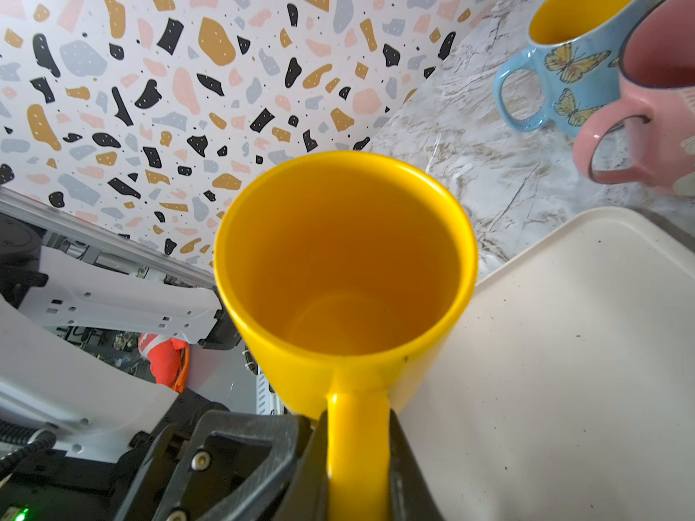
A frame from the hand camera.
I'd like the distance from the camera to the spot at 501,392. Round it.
About 0.27 meters.

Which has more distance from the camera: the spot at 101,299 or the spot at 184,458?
The spot at 101,299.

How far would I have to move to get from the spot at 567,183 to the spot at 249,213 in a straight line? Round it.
About 0.34 meters.

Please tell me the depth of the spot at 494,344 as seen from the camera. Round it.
About 0.29 meters.

